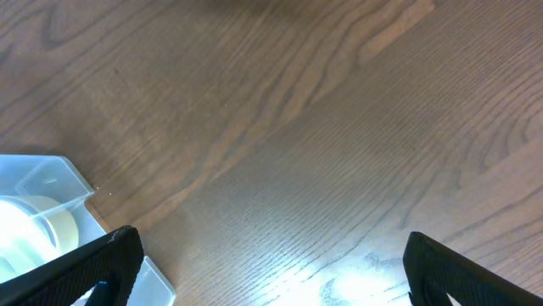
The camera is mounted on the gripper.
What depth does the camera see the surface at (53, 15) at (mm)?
approximately 329 mm

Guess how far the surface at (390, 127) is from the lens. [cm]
approximately 31.1 cm

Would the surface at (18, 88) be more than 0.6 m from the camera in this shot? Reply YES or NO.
NO

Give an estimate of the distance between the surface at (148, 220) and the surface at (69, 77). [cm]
approximately 20.0 cm

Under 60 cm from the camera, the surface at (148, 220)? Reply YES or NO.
YES

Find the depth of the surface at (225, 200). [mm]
approximately 330 mm

